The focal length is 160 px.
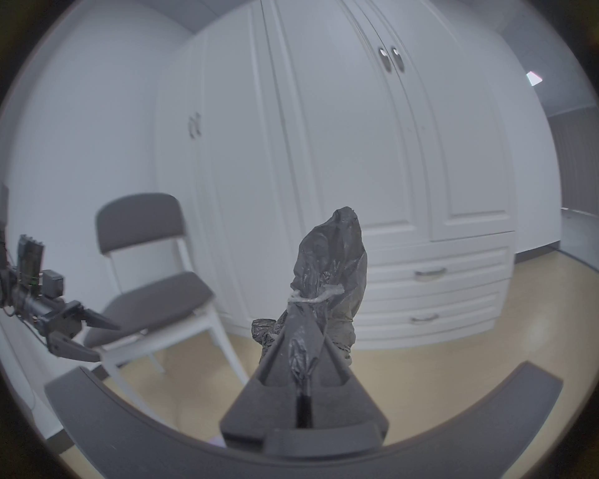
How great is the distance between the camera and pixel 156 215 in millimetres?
535

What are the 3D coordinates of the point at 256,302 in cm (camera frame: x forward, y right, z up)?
(66.4, -18.6, -27.1)

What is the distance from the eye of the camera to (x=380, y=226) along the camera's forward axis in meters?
0.453

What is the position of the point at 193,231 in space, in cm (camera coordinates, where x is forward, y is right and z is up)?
(68.6, -50.0, 3.8)

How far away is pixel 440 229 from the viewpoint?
395mm

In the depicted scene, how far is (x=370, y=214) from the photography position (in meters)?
0.454

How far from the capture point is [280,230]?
1.805ft

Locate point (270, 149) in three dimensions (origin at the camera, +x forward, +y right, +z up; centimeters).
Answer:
(49.3, -9.6, 30.0)

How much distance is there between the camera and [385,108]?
36.2cm

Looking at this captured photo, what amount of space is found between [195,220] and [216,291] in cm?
35.8

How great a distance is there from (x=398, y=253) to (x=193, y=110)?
3.358 ft

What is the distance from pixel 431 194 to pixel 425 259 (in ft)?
0.652

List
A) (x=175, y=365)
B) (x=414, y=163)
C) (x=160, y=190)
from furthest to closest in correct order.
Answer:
(x=160, y=190)
(x=175, y=365)
(x=414, y=163)

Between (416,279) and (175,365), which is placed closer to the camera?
(416,279)

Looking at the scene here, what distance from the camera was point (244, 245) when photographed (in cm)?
61.1

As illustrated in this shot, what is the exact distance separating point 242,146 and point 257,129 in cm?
7.8

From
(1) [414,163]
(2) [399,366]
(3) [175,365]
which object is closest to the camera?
(1) [414,163]

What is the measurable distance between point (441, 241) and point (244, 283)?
74.4 centimetres

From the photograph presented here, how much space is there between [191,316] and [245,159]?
52.5 cm

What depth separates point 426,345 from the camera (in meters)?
0.483

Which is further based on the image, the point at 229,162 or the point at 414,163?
the point at 229,162

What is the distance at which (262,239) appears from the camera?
1.904 feet

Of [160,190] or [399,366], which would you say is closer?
[399,366]
